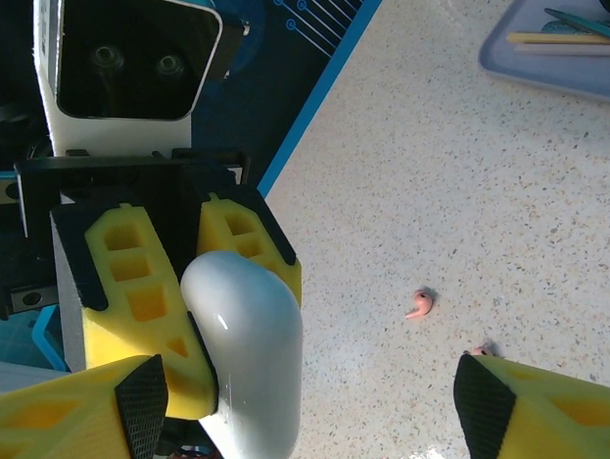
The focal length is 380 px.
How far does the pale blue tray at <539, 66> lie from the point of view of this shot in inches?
Approx. 14.2 inches.
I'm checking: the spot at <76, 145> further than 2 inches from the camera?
Yes.
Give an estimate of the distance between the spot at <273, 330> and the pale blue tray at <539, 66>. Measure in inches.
Approx. 15.6 inches.
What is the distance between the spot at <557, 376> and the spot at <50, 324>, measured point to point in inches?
Approx. 32.3 inches.
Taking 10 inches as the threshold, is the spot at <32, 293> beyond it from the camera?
No.
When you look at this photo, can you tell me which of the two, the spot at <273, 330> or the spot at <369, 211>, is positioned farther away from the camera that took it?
The spot at <369, 211>.
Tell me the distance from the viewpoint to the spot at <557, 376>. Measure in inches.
Approx. 3.0 inches.
